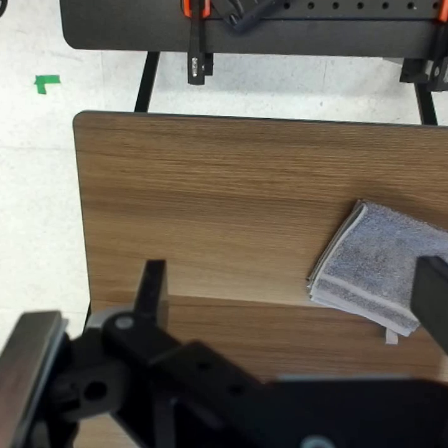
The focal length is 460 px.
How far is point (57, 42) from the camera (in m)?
1.289
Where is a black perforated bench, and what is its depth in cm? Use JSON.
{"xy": [346, 33], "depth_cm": 55.5}
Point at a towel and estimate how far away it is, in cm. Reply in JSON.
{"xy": [380, 255], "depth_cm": 65.1}
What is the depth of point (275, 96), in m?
1.299
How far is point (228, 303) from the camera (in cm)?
74.9
